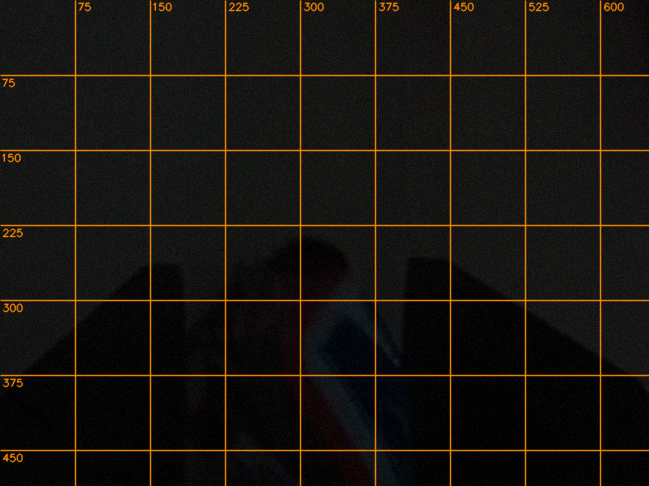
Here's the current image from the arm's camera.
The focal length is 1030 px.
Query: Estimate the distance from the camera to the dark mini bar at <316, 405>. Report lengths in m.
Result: Around 0.136 m.
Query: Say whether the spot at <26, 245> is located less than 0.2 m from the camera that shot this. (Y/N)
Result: Y.
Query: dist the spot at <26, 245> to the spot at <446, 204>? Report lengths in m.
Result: Around 0.067 m.
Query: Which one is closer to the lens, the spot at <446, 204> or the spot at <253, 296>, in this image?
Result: The spot at <253, 296>.
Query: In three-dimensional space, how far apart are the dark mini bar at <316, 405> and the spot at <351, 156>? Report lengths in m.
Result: Around 0.045 m.
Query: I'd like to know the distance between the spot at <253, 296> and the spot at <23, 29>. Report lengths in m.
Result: Around 0.051 m.
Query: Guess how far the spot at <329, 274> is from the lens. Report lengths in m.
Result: Around 0.143 m.
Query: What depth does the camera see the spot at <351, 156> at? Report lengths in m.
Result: Around 0.164 m.
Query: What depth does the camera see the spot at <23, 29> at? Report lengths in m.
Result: Around 0.145 m.
